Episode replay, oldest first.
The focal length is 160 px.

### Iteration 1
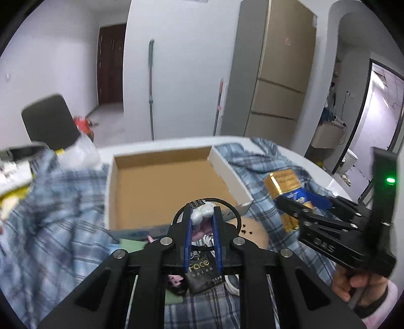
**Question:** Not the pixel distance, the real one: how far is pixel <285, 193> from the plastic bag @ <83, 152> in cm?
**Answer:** 42.5

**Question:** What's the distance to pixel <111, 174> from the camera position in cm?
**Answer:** 26.2

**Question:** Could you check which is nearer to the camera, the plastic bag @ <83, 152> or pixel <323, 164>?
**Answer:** plastic bag @ <83, 152>


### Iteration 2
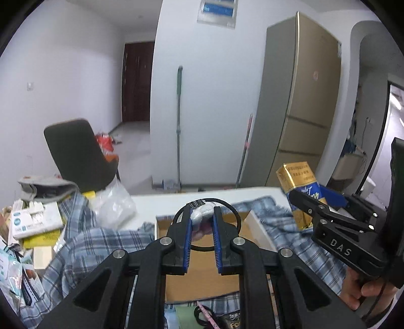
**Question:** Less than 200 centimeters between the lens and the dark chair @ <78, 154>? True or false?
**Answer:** true

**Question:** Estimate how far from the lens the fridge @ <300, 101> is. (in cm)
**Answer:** 79.7

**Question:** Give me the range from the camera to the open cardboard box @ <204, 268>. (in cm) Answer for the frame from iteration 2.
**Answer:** 27.1

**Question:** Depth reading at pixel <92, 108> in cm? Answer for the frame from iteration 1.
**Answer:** 269.9

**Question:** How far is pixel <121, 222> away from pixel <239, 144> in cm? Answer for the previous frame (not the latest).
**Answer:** 41.5

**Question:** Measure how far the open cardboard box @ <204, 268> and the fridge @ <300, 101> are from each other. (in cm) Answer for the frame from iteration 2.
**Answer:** 105.9

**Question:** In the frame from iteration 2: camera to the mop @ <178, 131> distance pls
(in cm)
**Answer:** 128.2

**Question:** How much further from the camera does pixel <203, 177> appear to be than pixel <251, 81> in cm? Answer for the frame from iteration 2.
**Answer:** 44.9

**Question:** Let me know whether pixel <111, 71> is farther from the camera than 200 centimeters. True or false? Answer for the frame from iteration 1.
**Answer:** true

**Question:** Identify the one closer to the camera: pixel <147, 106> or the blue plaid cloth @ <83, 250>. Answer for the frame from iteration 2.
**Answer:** blue plaid cloth @ <83, 250>

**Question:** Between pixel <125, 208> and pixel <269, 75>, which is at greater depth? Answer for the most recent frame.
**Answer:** pixel <269, 75>

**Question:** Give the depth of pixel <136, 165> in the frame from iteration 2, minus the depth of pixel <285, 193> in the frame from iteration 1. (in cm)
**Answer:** 182.6

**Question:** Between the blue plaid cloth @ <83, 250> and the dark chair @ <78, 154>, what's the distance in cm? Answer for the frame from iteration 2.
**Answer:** 71.6

